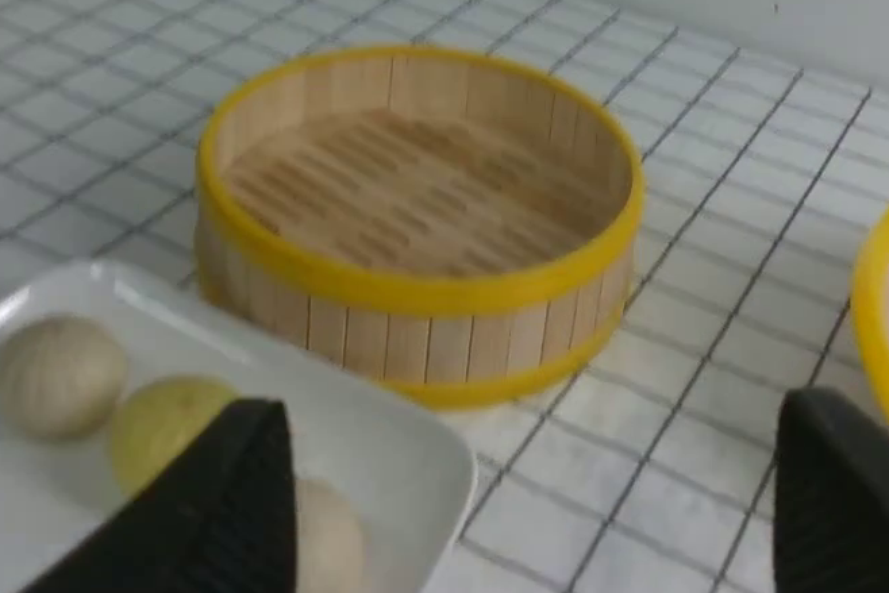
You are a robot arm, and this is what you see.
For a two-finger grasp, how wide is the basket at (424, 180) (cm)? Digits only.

20.2

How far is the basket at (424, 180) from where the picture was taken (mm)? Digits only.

666

